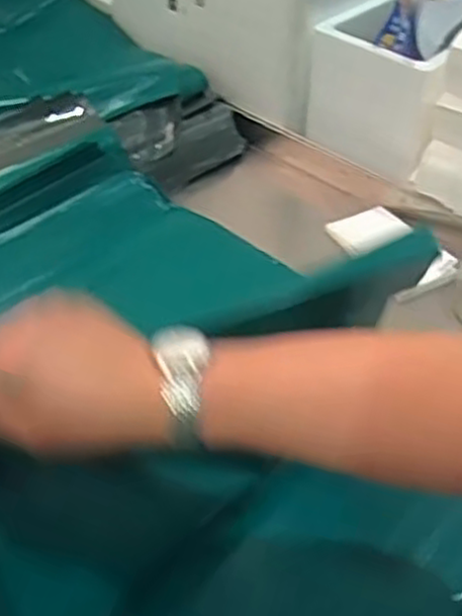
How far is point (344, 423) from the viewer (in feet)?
1.238

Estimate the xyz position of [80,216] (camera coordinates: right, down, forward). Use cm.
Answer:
(-14.6, -8.9, 73.8)

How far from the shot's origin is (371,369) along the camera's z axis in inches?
14.64

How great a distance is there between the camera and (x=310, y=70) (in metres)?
0.828

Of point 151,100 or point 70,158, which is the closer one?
point 70,158

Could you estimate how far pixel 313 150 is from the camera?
0.874 meters

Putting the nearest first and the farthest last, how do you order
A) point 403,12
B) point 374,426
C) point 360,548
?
point 374,426, point 360,548, point 403,12

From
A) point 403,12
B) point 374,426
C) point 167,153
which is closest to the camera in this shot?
point 374,426

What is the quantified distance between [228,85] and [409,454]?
0.687 m

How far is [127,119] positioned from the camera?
843 mm

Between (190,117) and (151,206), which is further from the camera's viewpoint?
(190,117)

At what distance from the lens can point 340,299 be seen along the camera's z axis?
19.54 inches

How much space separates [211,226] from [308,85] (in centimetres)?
22.5

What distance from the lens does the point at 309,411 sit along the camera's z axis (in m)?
0.379

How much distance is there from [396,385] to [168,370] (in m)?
0.115

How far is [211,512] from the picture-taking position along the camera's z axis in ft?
1.801

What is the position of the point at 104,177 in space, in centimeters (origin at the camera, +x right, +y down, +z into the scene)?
(-12.7, -13.2, 76.7)

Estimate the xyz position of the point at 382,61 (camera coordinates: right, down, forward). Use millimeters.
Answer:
(158, -257, 765)

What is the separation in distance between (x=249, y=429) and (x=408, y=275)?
187mm

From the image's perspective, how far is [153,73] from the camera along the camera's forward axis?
0.869 meters

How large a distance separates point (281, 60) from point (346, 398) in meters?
0.619

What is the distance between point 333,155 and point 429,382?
0.539 metres
